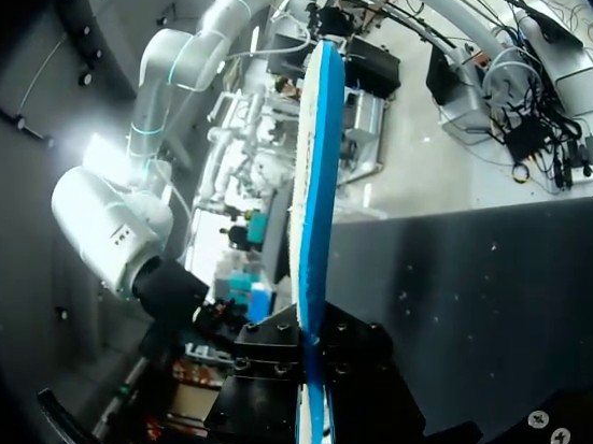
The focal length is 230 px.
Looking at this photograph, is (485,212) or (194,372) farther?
(194,372)

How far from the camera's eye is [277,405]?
0.170 feet

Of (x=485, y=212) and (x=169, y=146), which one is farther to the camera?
(x=169, y=146)

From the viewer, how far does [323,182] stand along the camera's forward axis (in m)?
0.071

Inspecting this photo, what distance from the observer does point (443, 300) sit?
0.196 m

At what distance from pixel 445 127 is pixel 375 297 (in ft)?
2.743

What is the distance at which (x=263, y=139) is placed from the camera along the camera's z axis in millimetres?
3722

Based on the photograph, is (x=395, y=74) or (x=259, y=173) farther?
(x=259, y=173)

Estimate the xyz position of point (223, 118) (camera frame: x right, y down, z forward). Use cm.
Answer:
(-166.7, -230.0, 454.8)

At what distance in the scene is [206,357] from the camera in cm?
320.7

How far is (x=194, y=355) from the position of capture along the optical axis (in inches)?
124.35

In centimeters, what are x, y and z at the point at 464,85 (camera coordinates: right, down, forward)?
(65.7, -55.4, 59.8)

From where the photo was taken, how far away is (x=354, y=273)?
1.355ft

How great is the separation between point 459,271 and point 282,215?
1.370m

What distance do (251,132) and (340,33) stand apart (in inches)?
107.86

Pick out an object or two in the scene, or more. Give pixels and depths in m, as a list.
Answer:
- insole (314, 208): 0.073 m

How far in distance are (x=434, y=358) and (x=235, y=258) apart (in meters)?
5.237

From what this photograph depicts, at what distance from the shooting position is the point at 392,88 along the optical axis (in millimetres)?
1723
